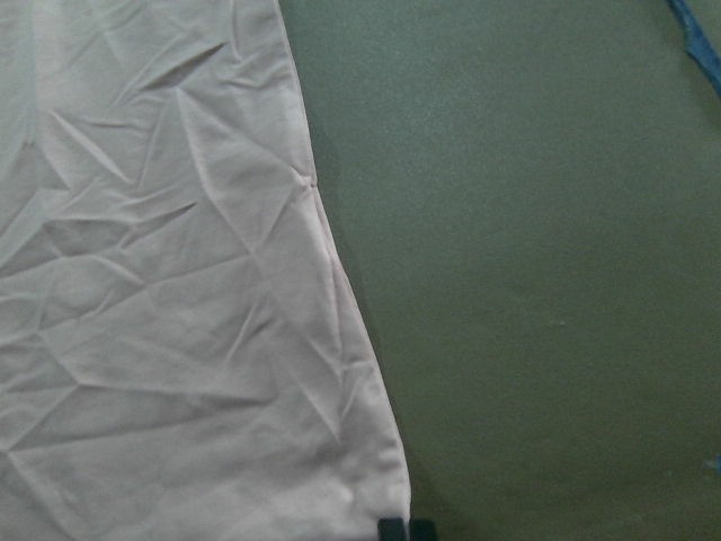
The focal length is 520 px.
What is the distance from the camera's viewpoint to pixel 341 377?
0.564 ft

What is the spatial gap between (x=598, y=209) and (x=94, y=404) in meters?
0.188

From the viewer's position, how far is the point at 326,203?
195 millimetres

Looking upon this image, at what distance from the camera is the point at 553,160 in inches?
7.46

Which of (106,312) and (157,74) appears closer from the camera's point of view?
(106,312)

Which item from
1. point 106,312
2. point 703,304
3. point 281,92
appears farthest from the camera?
point 281,92

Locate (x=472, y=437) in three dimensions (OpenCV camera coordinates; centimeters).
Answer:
(3.5, 5.3, 16.4)

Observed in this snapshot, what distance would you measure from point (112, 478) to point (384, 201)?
5.22 inches

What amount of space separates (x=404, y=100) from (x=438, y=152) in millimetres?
27

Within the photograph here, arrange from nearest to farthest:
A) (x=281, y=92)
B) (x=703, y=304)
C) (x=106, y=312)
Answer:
(x=703, y=304), (x=106, y=312), (x=281, y=92)

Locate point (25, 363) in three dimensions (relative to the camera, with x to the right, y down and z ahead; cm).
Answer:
(-12.1, 3.4, 18.7)

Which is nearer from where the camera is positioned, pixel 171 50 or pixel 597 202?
pixel 597 202

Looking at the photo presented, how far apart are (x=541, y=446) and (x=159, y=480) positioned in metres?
0.123

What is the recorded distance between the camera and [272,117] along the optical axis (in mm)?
207

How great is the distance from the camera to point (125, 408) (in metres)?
0.178

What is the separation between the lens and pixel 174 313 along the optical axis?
7.35 inches

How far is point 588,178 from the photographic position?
186 mm

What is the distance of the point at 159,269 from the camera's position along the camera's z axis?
0.193 metres

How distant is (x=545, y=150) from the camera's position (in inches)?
7.53

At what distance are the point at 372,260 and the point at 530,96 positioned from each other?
0.290 feet

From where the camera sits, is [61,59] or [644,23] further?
[61,59]

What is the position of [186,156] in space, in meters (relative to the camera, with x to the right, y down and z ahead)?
(-0.070, -0.045, 0.207)

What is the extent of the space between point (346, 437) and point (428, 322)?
0.152 feet
